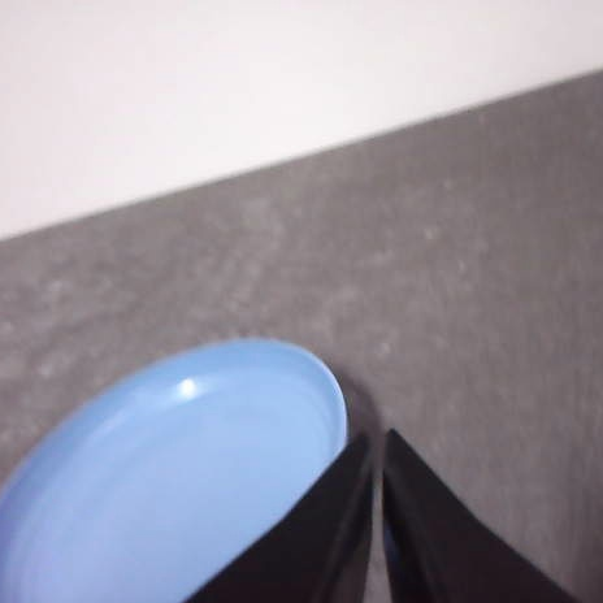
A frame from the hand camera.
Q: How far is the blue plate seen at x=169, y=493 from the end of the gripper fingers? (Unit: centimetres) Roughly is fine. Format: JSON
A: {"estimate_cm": 23}
